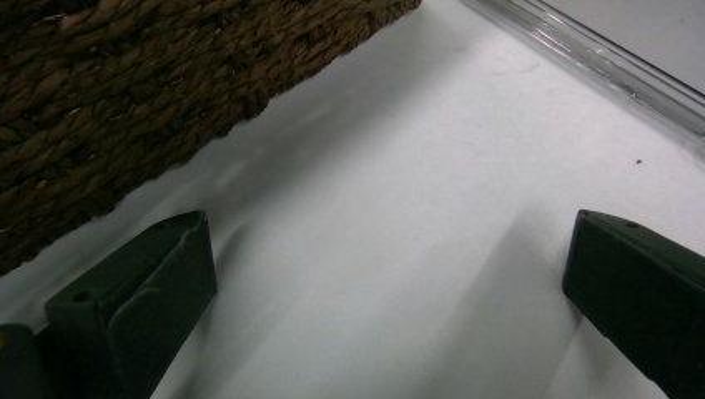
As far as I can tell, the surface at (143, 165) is 97 mm from the camera.
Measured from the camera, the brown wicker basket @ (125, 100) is 84 mm away.
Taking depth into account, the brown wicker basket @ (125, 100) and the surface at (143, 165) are 19 mm apart.
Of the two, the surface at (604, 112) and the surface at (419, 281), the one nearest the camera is the surface at (419, 281).
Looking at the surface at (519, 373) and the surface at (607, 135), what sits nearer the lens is the surface at (519, 373).
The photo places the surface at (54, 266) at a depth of 96 mm.
